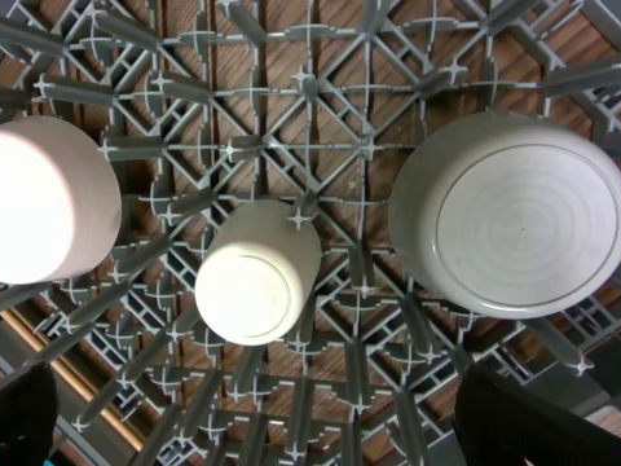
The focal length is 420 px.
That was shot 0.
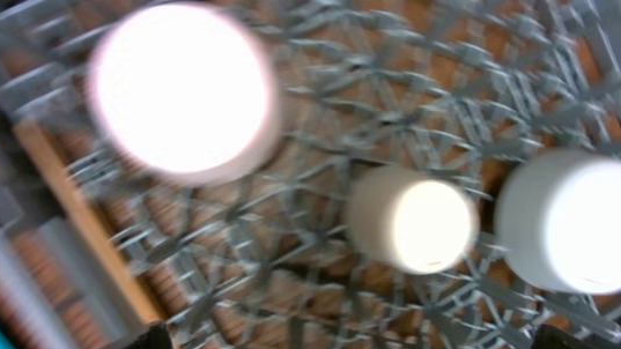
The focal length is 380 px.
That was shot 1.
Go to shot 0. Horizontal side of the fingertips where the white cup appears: left
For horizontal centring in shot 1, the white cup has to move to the left.
